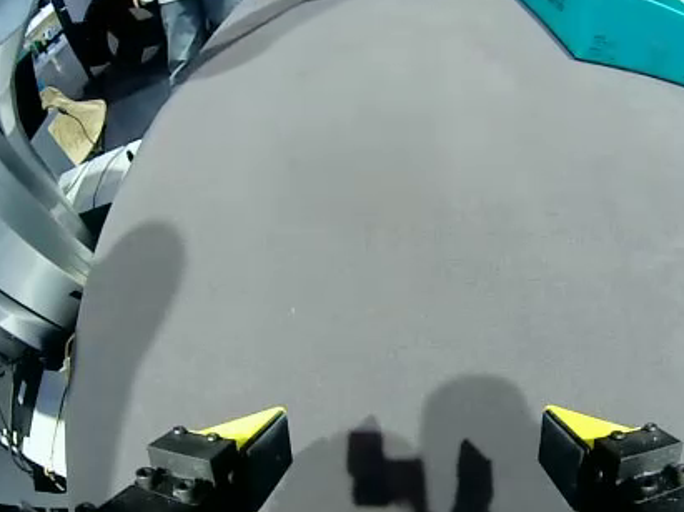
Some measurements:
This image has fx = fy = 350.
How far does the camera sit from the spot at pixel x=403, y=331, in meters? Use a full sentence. The spot at pixel x=403, y=331 has a depth from the camera of 0.231 meters.
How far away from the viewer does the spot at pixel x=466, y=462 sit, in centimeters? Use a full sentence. From the lens, the spot at pixel x=466, y=462 is about 17.9 centimeters away.
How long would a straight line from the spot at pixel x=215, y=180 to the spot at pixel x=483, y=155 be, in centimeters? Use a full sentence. distance from the spot at pixel x=215, y=180 to the spot at pixel x=483, y=155 is roughly 26.2 centimeters
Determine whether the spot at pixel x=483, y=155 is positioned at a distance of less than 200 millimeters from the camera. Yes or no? no
